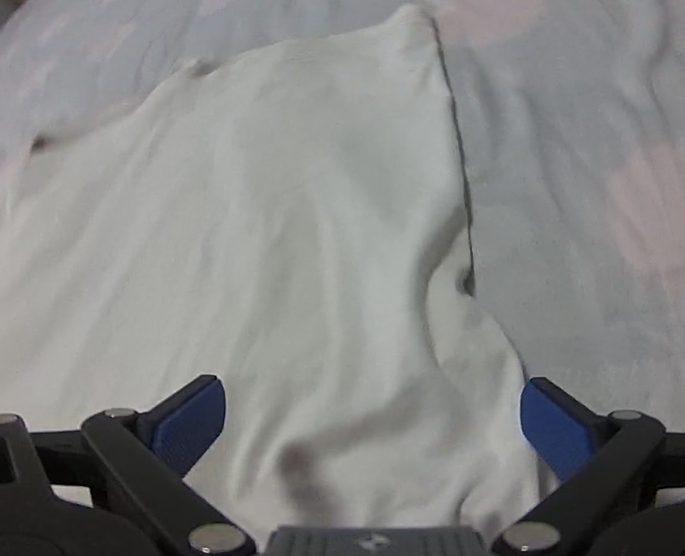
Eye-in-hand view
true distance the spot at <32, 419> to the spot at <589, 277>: 0.285 m
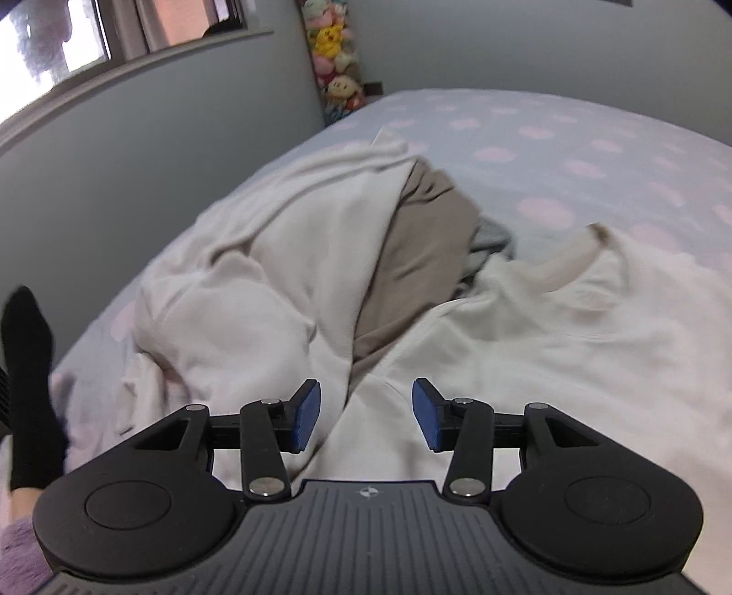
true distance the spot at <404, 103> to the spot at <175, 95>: 1.008 m
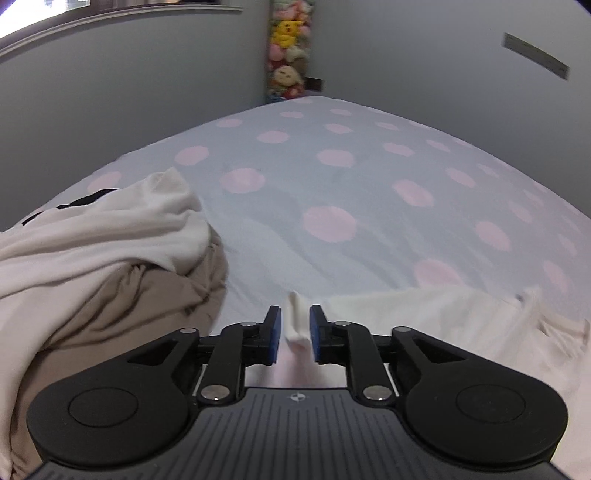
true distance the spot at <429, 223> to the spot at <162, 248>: 0.336 m
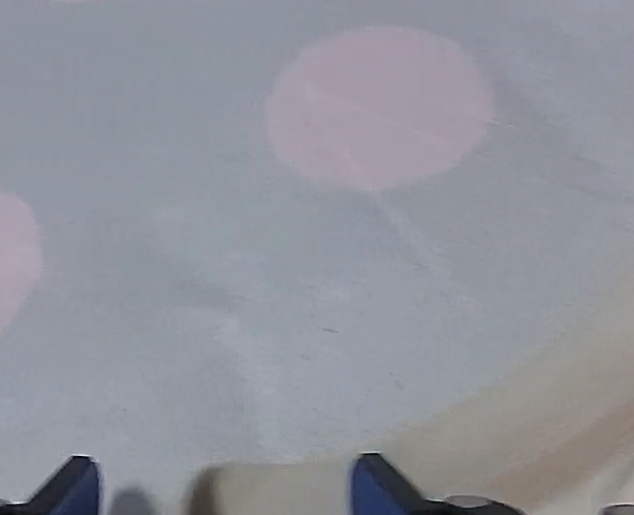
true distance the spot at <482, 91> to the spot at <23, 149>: 0.168 m
